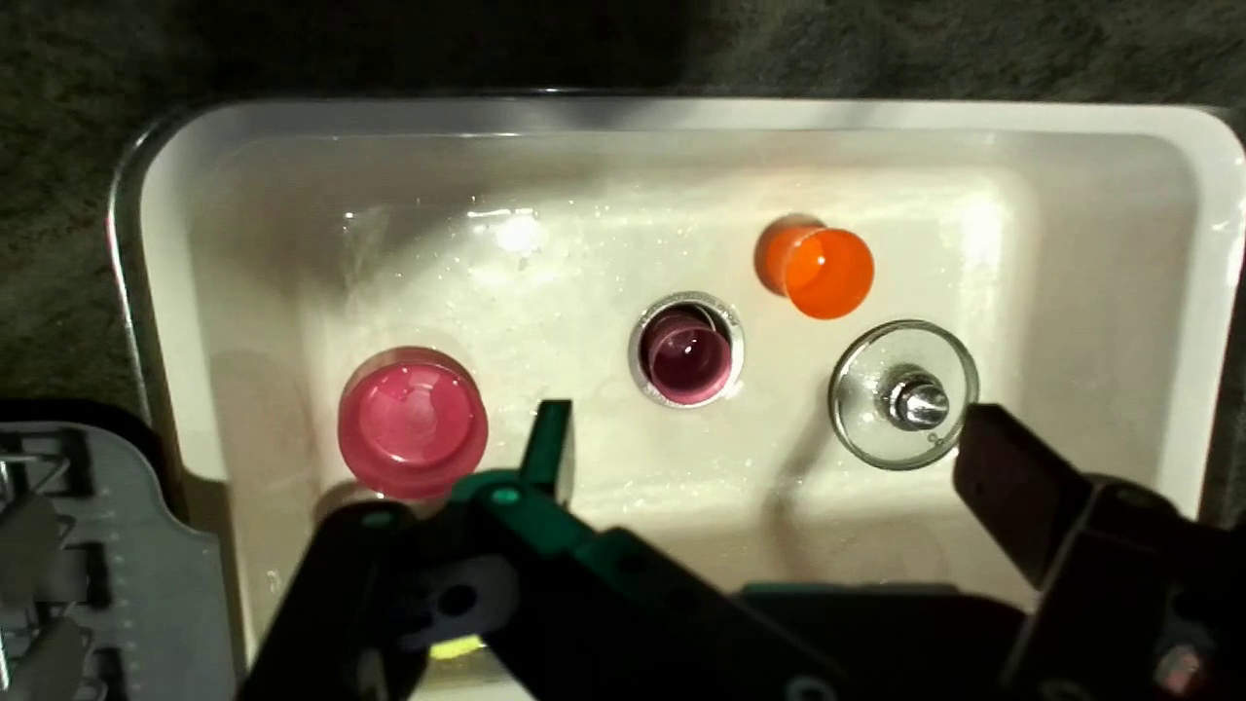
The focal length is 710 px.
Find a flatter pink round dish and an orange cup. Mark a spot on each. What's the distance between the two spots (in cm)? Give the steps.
Flatter pink round dish: pixel (413, 424), depth ≈ 63.1 cm
Orange cup: pixel (826, 274), depth ≈ 62.6 cm
Gap in the image plane ≈ 38.7 cm
Depth gap = 63.1 - 62.6 = 0.5 cm
Distance = sqrt(gap in the image plane^2 + depth gap^2) = sqrt(38.7^2 + 0.5^2) = 38.7 cm
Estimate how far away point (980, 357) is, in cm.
72.2
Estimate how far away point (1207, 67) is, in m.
0.541
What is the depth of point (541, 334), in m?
0.643
